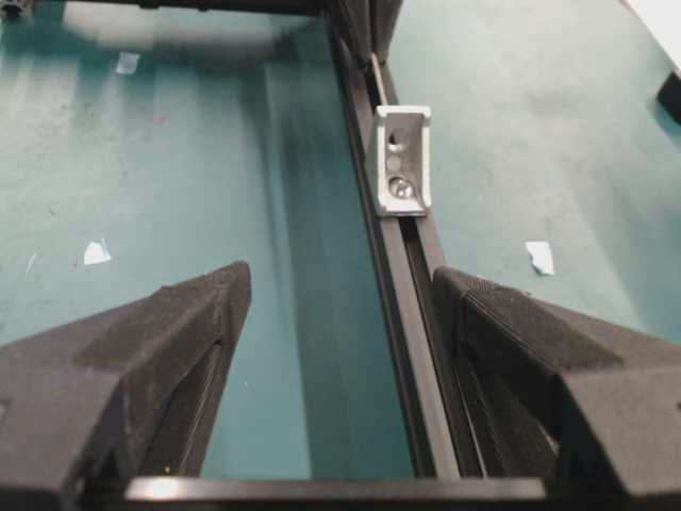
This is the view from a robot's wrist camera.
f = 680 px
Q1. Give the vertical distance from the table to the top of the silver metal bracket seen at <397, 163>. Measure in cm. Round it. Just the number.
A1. 6

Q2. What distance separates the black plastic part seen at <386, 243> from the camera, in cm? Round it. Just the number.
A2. 23

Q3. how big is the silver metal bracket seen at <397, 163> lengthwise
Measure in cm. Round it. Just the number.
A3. 4

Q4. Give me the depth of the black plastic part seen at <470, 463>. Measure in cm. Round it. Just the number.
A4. 19

